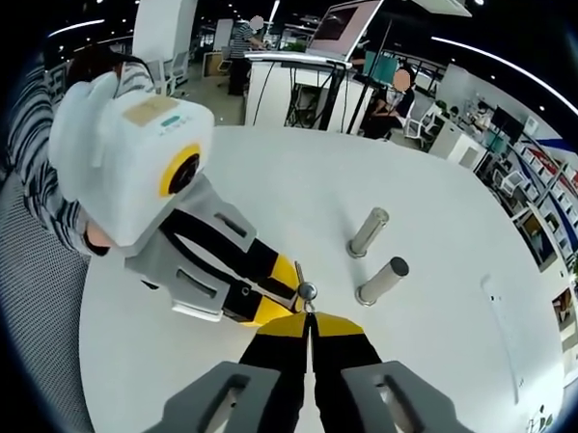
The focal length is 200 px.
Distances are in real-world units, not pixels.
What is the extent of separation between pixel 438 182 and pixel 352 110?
1640 mm

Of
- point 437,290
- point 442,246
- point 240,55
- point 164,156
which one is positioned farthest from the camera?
point 240,55

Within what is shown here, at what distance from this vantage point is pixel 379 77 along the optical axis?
1224 mm

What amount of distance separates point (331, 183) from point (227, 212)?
0.212m

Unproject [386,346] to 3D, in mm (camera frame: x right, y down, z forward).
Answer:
(94, 128, 154)

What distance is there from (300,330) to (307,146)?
360 mm

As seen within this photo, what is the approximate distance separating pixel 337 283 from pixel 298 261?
4.6 cm

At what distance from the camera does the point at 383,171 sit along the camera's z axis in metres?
0.383

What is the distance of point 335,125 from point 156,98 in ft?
6.756

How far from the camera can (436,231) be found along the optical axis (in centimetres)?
28.6

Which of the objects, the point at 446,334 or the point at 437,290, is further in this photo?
the point at 437,290

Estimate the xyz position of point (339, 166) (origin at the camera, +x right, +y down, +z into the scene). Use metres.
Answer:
(0.090, -0.092, 0.356)

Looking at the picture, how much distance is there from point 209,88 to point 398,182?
159.76 inches

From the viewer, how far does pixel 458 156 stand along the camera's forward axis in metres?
2.294

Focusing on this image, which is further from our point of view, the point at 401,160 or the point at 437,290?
the point at 401,160

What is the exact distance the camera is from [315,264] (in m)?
0.210

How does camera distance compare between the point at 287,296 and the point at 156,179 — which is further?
the point at 287,296

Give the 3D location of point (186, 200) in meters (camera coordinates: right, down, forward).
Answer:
(-0.067, -0.011, 0.122)

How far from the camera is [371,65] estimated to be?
46.76 inches

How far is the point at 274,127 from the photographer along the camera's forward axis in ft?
1.398

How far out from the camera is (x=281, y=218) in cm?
24.7

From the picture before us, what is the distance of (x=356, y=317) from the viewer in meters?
0.175

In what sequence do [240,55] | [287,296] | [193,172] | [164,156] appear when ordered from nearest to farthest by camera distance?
[164,156] < [193,172] < [287,296] < [240,55]
